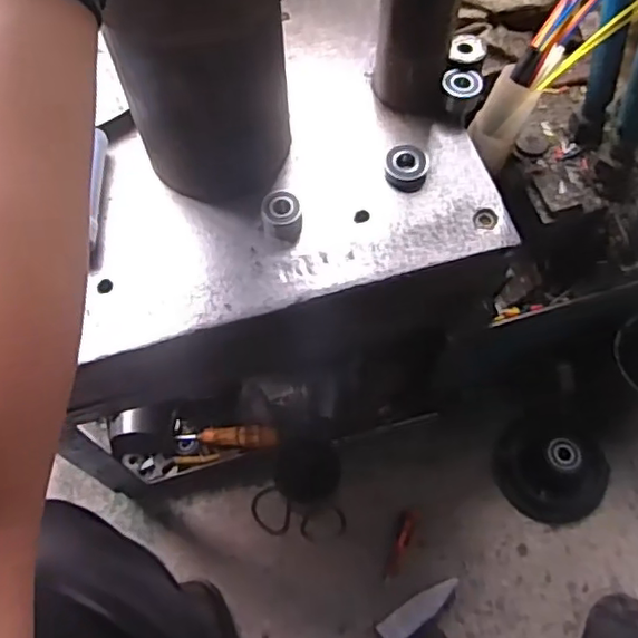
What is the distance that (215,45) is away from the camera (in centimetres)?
44.6

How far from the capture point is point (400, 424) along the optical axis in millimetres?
936

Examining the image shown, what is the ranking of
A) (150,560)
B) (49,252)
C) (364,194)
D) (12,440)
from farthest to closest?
(364,194)
(150,560)
(49,252)
(12,440)

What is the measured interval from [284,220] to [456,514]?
53.8cm

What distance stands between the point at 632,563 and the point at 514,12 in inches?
27.49

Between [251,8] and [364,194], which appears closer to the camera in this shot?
[251,8]

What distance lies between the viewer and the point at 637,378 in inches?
34.15

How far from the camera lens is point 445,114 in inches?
24.30

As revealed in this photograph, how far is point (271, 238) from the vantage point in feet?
1.877

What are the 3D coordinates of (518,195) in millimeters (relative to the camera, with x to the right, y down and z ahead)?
(213, -133, 731)

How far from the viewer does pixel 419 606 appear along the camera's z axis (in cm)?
84.7

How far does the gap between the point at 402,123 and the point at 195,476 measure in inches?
22.08

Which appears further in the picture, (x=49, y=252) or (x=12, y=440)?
(x=49, y=252)

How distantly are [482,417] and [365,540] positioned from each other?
9.03 inches

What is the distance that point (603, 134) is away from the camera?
2.307 feet

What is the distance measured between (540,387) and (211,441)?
1.487 ft

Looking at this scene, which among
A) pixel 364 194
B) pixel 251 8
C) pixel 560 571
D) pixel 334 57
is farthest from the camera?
pixel 560 571

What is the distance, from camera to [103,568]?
44.5 centimetres

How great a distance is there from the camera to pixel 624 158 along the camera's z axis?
65.3cm

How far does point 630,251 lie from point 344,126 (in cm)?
31.6

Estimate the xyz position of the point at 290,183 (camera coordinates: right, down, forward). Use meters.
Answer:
(-0.026, -0.122, 0.597)

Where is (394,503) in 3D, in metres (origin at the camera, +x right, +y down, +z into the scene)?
(0.098, 0.242, 0.897)

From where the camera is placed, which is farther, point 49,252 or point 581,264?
point 581,264
